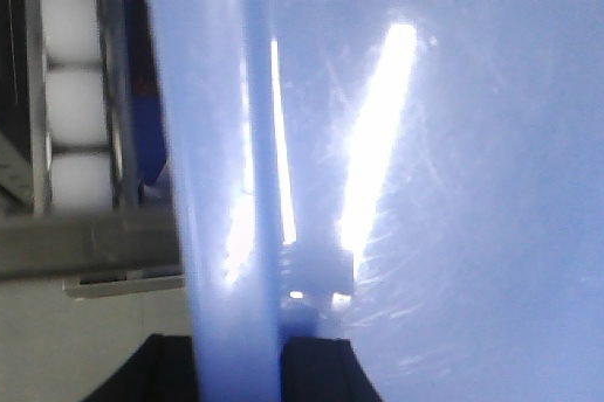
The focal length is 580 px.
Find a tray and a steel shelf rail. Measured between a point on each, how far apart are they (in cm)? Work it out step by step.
Tray: pixel (484, 234), depth ≈ 15.0 cm
Steel shelf rail: pixel (16, 245), depth ≈ 24.3 cm
Difference across the image ≈ 15.5 cm
Depth difference = 24.3 - 15.0 = 9.3 cm
Distance = √(difference across the image² + depth difference²) = √(15.5² + 9.3²) = 18.1 cm
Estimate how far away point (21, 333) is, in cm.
99.2
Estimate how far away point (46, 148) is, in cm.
26.0
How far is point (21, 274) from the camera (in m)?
0.249
